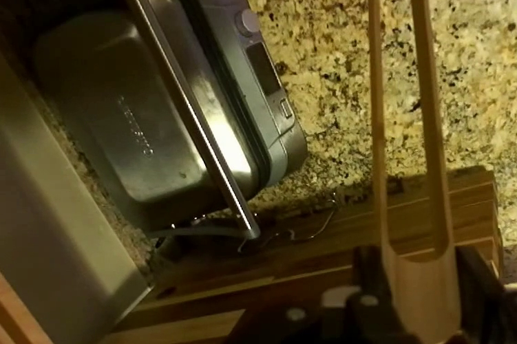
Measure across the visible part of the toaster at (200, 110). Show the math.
Physical span: about 28.2 cm
Opposite edges: (88, 161), (277, 77)
Span in pixels = sqrt((277 - 88)^2 + (161 - 77)^2) = 207 px
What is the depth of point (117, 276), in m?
0.778
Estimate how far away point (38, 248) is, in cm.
67.6
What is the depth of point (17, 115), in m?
0.698
